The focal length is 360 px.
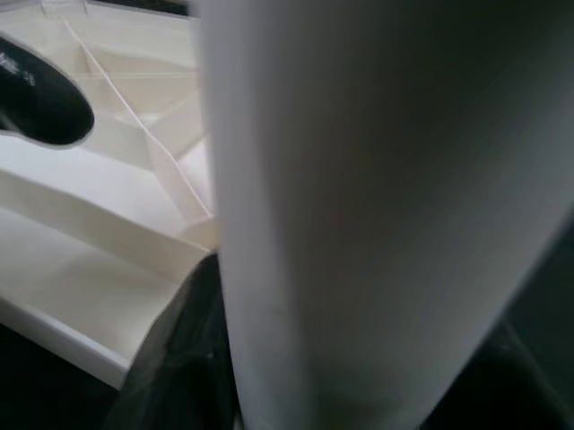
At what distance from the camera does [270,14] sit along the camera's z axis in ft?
0.166

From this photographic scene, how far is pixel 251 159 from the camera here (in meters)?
0.061

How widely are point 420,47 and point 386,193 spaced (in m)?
0.020

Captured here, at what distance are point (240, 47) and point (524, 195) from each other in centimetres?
5.5

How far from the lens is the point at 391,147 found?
5.1 cm

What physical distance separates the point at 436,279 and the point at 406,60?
0.119 ft

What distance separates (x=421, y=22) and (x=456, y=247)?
35 millimetres

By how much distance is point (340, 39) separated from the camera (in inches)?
1.91

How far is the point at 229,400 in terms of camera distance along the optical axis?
2.42 inches

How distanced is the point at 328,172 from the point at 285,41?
0.064ft

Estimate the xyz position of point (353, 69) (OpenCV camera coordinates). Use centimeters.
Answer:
(0.9, -1.9, 4.9)

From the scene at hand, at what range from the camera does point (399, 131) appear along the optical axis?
0.165ft

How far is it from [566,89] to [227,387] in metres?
0.070

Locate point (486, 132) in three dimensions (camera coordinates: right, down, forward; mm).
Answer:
(29, -12, 52)

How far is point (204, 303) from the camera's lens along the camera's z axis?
65 millimetres

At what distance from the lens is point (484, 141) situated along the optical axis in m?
0.053

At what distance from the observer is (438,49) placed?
0.046m

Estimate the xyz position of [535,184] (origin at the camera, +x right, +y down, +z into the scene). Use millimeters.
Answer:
(45, -5, 65)
